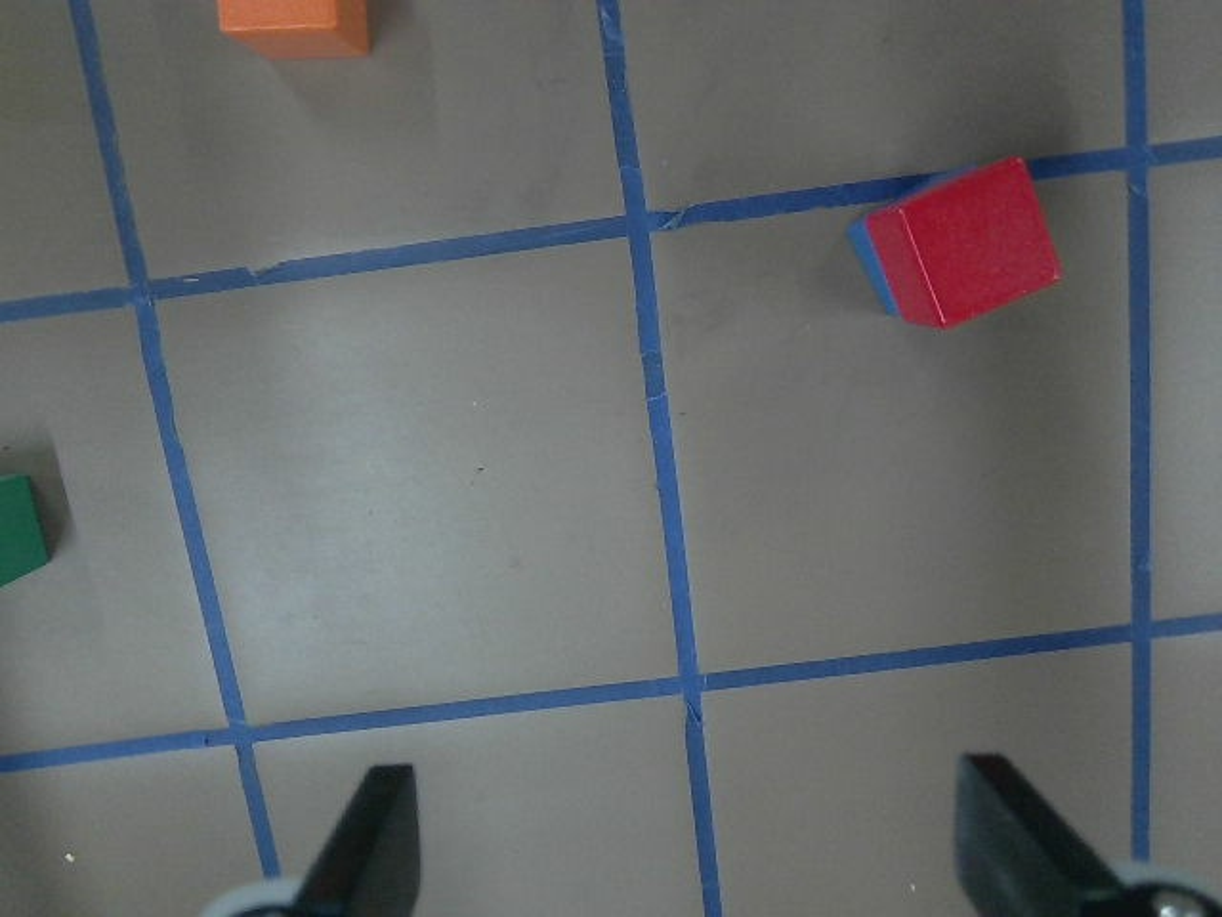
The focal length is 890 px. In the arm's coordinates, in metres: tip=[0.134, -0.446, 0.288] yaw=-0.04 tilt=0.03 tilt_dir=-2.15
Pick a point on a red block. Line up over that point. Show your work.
Red block: at (957, 249)
Spot straight below the gripper: (648, 492)
Error right in the image ≈ 0.117 m
Error up in the image ≈ 0.110 m
Image right, in the arm's axes = (cos(yaw), sin(yaw)) = (cos(-0.04), sin(-0.04)) = (0.999, -0.040)
Image up, in the arm's axes = (-sin(yaw), cos(yaw)) = (0.040, 0.999)
Move = error right * image right + error up * image up = 0.117 * (0.999, -0.040) + 0.110 * (0.040, 0.999) = (0.121, 0.105) m
Goal = tip + move = (0.134, -0.446) + (0.121, 0.105) = (0.255, -0.341) m
Distance to move = sqrt(0.121^2 + 0.105^2) = 0.160 m
Lined up to begin with (within 0.02 m)? 0.160 >= 0.02, so no
